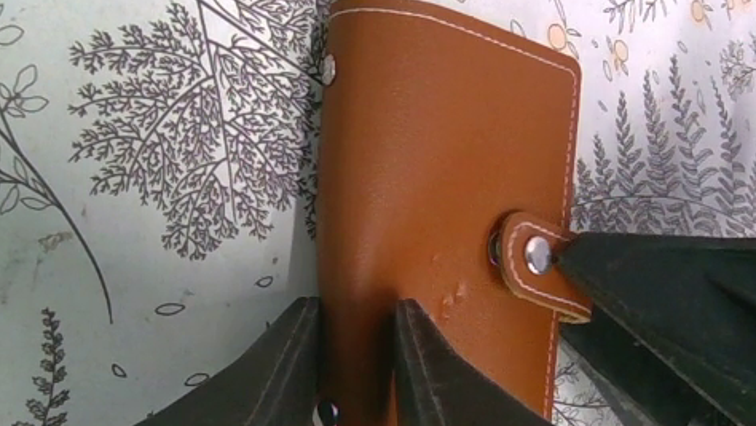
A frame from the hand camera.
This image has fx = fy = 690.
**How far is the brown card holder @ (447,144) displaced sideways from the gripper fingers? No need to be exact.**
Estimate: 2 cm right.

